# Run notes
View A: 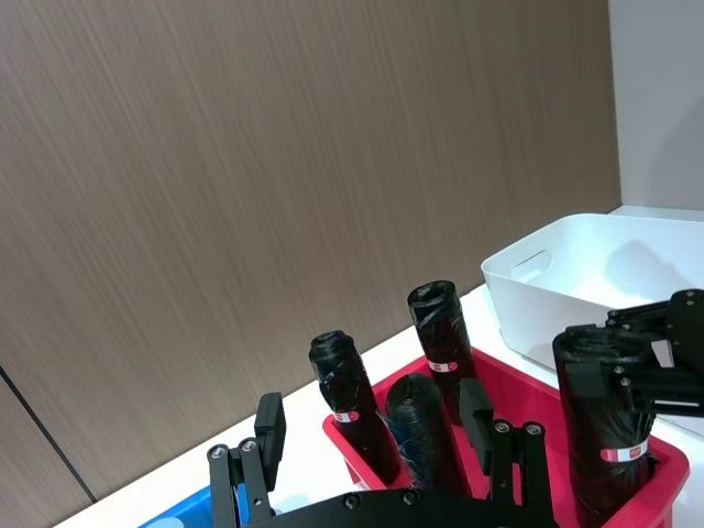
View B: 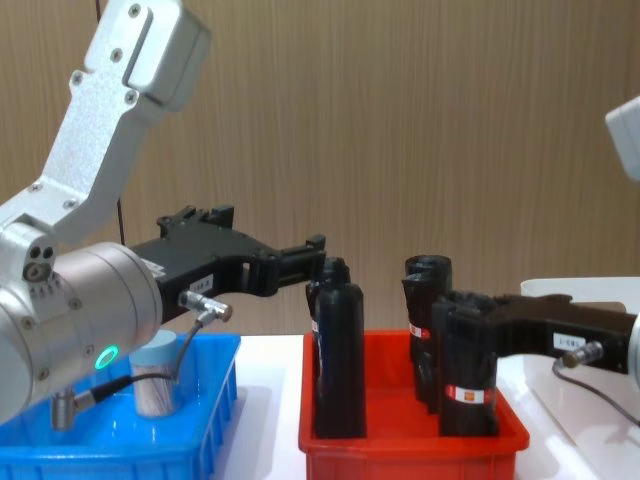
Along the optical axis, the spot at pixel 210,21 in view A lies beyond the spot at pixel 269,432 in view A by 326 millimetres.
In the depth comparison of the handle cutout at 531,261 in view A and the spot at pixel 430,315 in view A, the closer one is the spot at pixel 430,315 in view A.
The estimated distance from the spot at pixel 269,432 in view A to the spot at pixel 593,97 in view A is 862 millimetres.
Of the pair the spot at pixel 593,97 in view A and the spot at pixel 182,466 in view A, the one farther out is the spot at pixel 593,97 in view A.
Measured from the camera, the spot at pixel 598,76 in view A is 783 millimetres away.
